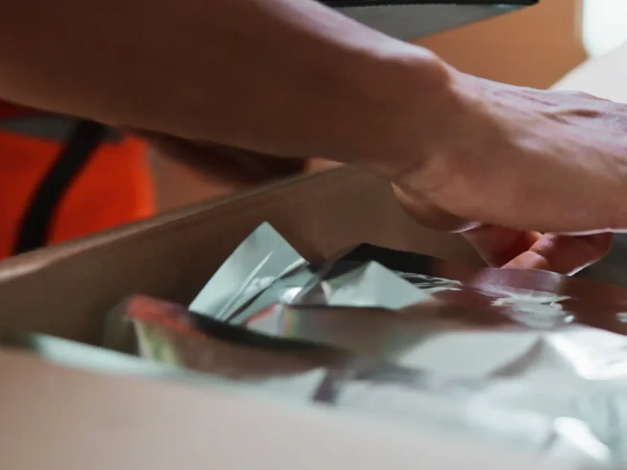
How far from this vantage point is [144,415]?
1.19 ft

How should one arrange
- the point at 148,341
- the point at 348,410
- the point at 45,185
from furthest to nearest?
the point at 45,185, the point at 148,341, the point at 348,410

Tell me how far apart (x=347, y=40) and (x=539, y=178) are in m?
0.10

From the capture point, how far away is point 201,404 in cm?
36

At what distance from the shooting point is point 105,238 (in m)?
0.52

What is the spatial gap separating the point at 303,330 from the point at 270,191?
13cm

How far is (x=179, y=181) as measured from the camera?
1.46 m

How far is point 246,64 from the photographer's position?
1.49 ft

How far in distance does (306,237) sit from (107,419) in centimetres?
27

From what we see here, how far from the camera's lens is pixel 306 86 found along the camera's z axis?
0.46 m

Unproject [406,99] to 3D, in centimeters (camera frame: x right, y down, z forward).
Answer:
(4, -5, 48)

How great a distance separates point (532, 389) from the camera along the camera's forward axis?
1.34ft

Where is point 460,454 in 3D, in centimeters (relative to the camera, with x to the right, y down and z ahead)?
(4, 6, 33)

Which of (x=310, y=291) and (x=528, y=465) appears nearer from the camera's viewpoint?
(x=528, y=465)

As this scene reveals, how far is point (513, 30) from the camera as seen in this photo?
1.24 m

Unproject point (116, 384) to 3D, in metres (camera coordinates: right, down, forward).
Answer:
(-0.06, 0.04, 0.38)

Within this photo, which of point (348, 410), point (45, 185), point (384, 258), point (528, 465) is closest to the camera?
point (528, 465)

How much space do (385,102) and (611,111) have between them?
0.16 meters

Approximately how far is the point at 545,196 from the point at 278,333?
0.12 m

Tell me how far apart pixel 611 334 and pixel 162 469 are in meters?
0.20

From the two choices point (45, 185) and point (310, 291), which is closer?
point (310, 291)

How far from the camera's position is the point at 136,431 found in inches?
14.0

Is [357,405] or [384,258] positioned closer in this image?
[357,405]
